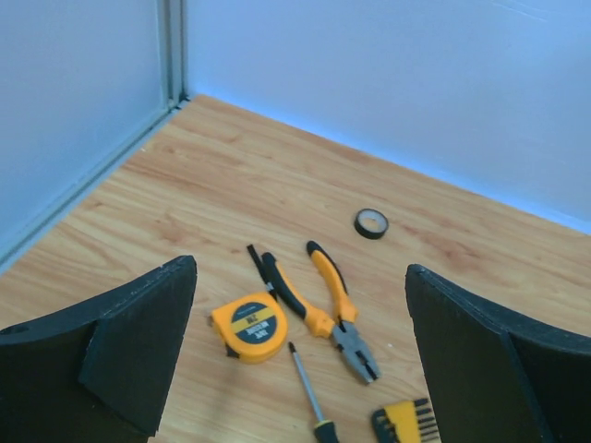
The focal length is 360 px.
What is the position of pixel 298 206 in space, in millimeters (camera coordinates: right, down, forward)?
(-3, -23, 459)

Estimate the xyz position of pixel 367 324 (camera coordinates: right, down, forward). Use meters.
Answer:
(0.067, 0.102, 0.368)

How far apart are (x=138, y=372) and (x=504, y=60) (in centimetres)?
51.8

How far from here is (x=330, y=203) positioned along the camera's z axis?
475 mm

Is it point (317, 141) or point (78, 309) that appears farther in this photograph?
point (317, 141)

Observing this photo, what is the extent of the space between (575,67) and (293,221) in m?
0.387

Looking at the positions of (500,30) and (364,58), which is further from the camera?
(364,58)

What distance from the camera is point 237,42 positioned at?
0.522 m

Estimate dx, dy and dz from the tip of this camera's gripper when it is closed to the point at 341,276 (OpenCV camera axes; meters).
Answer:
(0.043, 0.036, 0.229)

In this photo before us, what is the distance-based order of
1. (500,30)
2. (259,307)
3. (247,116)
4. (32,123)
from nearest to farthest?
(259,307), (32,123), (500,30), (247,116)

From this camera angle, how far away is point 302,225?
43.9cm

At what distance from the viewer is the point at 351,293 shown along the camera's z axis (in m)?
0.389

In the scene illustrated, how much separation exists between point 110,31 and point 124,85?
0.078 meters

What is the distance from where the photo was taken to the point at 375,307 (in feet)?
1.256

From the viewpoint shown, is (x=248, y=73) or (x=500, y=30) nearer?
(x=500, y=30)

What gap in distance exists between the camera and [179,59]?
55.0 cm

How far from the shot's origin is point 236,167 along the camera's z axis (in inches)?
18.98

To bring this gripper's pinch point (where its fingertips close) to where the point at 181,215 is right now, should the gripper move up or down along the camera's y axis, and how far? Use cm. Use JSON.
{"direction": "up", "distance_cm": 2.9}

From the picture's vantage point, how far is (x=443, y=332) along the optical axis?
0.109 meters

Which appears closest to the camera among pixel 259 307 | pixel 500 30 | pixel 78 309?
pixel 78 309

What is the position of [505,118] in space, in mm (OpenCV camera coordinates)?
(282, -147, 493)

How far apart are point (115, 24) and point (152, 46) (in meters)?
0.090

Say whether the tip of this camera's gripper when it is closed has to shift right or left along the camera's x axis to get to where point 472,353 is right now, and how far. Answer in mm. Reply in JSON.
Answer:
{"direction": "right", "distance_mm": 44}

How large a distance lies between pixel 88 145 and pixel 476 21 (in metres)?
0.506

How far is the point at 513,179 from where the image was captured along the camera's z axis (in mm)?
553

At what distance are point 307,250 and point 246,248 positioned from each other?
2.71 inches

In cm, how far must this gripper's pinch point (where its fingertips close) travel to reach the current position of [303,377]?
20.1
